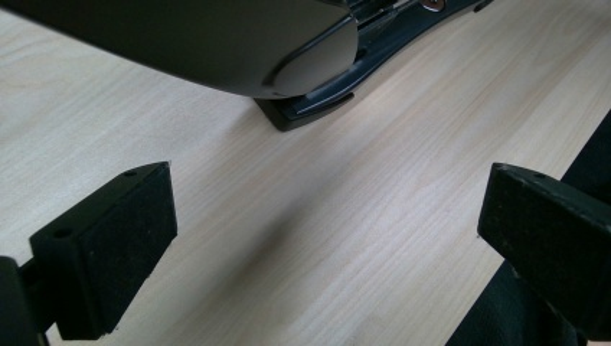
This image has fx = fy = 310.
- Compute the depth of pixel (516, 316) in camera coordinates. (in cm) Round it. Number only.
= 19
- Is the gap between the camera and pixel (420, 183) smaller than 26 cm?
= yes
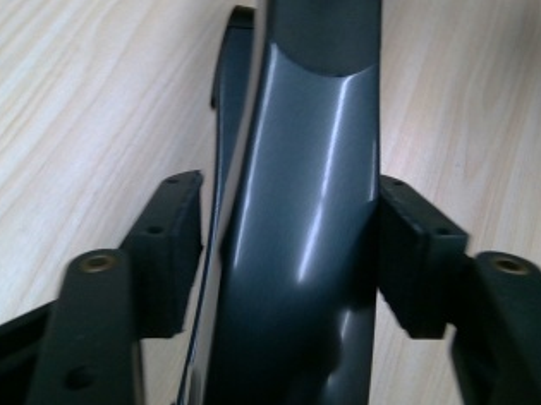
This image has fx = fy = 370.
- Compute the depth of pixel (19, 374) in camera coordinates. (in cm) Round it. Number only.
= 6
- Is the gap between the camera and pixel (267, 148) smaller than 20 cm?
= yes
